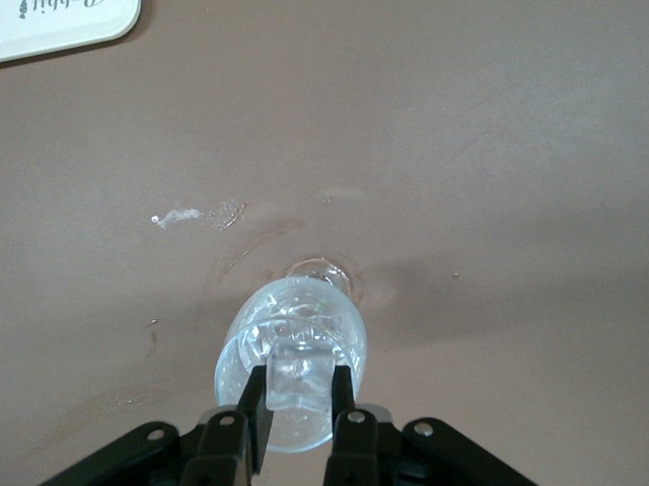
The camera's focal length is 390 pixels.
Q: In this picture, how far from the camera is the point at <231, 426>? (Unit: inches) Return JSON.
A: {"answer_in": 4.5}
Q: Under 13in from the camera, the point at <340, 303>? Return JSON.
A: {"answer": true}
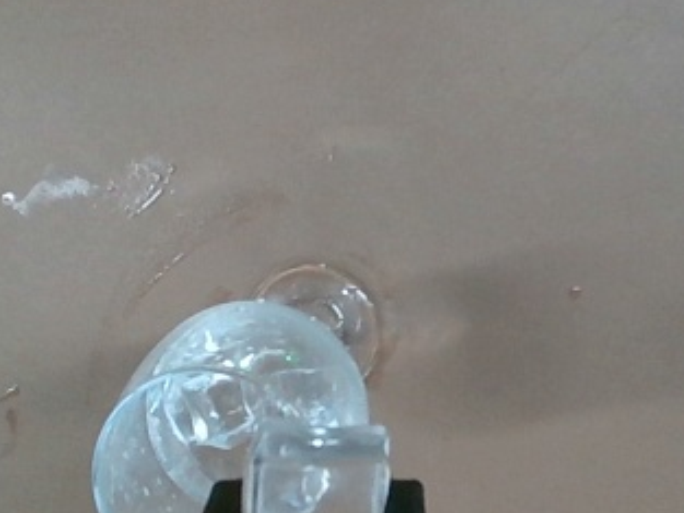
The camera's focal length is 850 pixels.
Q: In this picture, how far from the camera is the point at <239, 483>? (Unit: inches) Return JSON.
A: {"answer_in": 6.3}
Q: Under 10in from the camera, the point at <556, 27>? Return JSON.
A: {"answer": false}
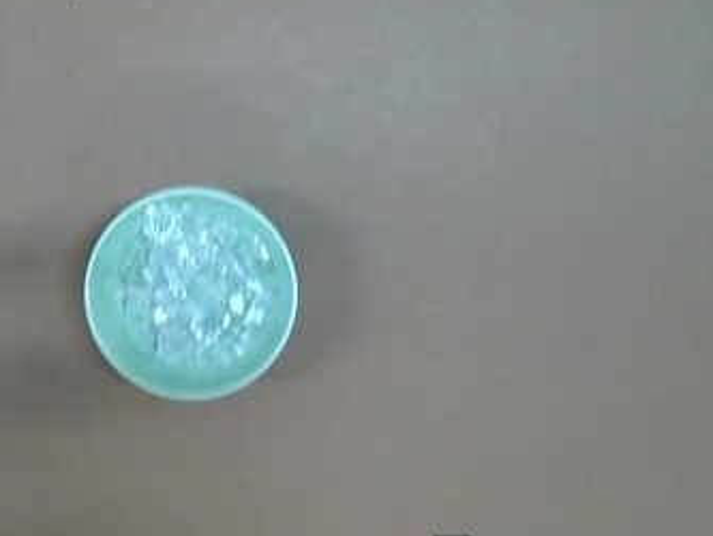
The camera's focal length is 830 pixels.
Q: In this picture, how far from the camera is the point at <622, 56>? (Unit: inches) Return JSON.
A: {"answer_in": 23.1}
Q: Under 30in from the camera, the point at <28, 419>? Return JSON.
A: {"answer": true}
